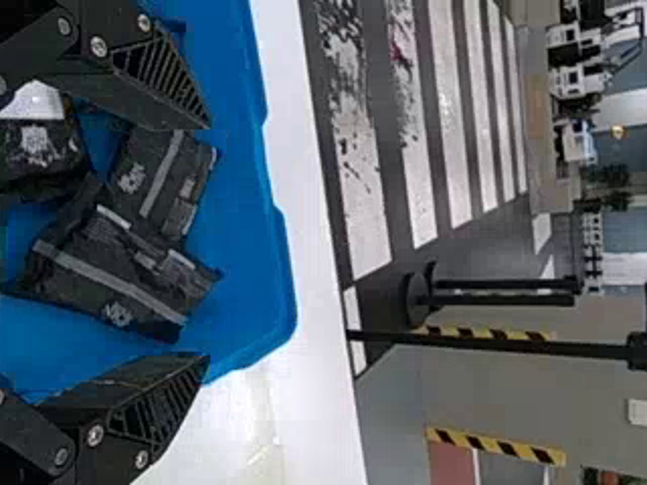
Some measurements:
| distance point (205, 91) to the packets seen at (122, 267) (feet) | 0.6 |
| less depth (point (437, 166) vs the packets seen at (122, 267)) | packets seen at (122, 267) |
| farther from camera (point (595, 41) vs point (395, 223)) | point (595, 41) |
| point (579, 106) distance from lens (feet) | 29.0 |
